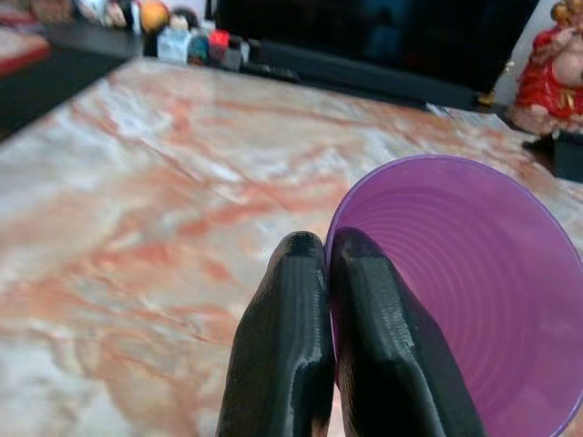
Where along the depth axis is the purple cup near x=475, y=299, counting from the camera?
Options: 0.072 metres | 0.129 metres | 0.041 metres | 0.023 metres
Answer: 0.129 metres
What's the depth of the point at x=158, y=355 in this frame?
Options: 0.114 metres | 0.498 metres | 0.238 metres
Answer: 0.238 metres
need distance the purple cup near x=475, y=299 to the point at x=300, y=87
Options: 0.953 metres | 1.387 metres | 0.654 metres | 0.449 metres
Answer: 0.654 metres
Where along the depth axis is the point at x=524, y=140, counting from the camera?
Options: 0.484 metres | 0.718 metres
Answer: 0.718 metres
